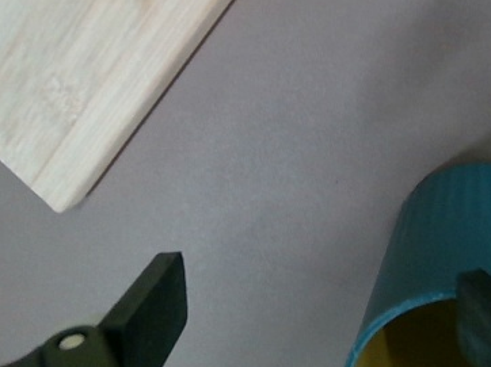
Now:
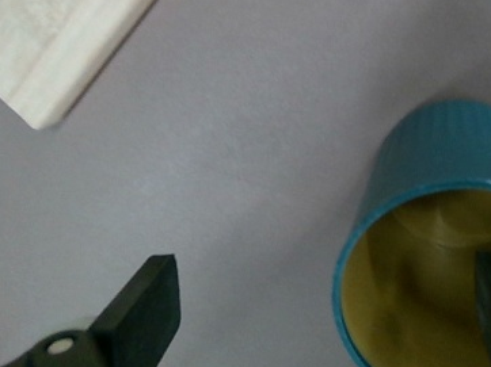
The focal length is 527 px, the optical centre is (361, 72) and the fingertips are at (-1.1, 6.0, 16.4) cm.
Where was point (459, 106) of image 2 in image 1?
[476, 172]
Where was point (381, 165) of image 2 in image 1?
[395, 246]
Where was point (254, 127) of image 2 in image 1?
[273, 207]
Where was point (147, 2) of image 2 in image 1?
[163, 87]
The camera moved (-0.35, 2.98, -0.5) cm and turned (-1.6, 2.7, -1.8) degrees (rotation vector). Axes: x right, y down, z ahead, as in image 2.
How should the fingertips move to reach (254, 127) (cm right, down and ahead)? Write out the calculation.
Same point in image 1: (273, 207)
Lens distortion: small
Without the rotation = (273, 207) rotated by (1.6, -2.7, 1.8) degrees = (244, 189)
Disparity in y = 189 - 127 = 62 px
Pixels from centre = 189 - 72 = 117 px
Depth = (focal length × move down - pixels from centre × move ahead) / disparity = (527 × 2.98 - 117 × (-0.5)) / 62 = (1570.46 - (-58.5)) / 62 = 1628.96 / 62 = 26.3 cm
Right of the camera = (x - centre x) × depth / focal length = (254 - 361) × 26.3 / 527 = -5.3 cm
Down from the camera = (y - centre y) × depth / focal length = (127 - 72) × 26.3 / 527 = 2.7 cm
Offset = (right, down, depth) - fingertips = (-5.3, 2.7, 26.3) - (-1.1, 6.0, 16.4) = (-4.2, -3.3, 9.9) cm
Between the fingers? no
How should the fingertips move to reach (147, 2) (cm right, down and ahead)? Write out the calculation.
Same point in image 1: (163, 87)
Lens distortion: small
Without the rotation = (163, 87) rotated by (1.6, -2.7, 1.8) degrees = (134, 66)
Disparity in y = 66 - 2 = 64 px
Pixels from centre = 66 - 72 = -6 px
Depth = (focal length × move down - pixels from centre × move ahead) / disparity = (527 × 2.98 - (-6) × (-0.5)) / 64 = (1570.46 - 3) / 64 = 1567.46 / 64 = 24.5 cm
Right of the camera = (x - centre x) × depth / focal length = (147 - 361) × 24.5 / 527 = -9.9 cm
Down from the camera = (y - centre y) × depth / focal length = (2 - 72) × 24.5 / 527 = -3.3 cm
Offset = (right, down, depth) - fingertips = (-9.9, -3.3, 24.5) - (-1.1, 6.0, 16.4) = (-8.8, -9.3, 8.1) cm
Between the fingers? no
